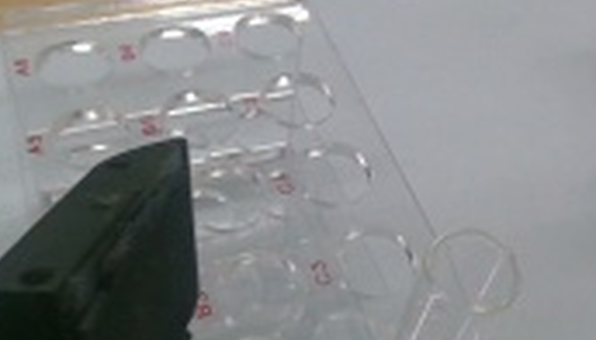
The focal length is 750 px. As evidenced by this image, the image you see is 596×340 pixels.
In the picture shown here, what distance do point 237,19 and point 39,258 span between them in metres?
0.136

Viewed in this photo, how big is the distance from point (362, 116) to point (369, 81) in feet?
0.374

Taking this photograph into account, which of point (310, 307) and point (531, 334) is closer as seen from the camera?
point (310, 307)

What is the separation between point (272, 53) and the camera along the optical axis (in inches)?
7.56

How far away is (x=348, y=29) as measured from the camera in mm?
311

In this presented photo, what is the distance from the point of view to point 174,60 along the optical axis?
18.8cm

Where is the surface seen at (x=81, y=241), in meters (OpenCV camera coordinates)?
(-0.020, 0.007, 0.074)

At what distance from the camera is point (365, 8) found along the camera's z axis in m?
0.321

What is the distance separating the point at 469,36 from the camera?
316 millimetres

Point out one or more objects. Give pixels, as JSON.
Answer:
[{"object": "clear well plate", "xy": [164, 88]}]

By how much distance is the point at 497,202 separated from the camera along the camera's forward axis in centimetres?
25.7

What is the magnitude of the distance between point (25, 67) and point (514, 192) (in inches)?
6.45

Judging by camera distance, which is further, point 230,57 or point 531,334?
point 531,334

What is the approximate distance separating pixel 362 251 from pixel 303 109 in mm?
42

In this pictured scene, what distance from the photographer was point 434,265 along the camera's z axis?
156mm

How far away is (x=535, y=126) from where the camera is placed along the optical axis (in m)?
0.283

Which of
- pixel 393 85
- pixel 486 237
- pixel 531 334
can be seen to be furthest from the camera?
pixel 393 85

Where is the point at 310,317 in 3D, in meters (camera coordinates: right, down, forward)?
(0.003, 0.028, 0.145)
